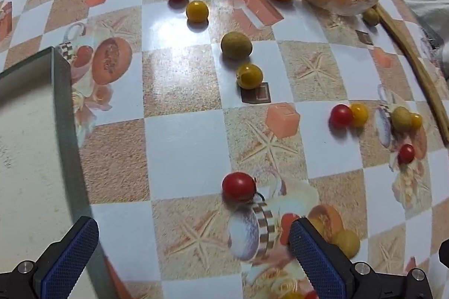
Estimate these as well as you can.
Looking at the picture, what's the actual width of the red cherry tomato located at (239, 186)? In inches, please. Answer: About 0.9 in, judging by the image.
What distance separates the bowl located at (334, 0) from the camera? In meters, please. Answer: Roughly 0.164 m.
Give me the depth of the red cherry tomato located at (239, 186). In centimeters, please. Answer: About 15.4 cm.
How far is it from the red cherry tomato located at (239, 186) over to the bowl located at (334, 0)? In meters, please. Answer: I'd say 0.212 m.
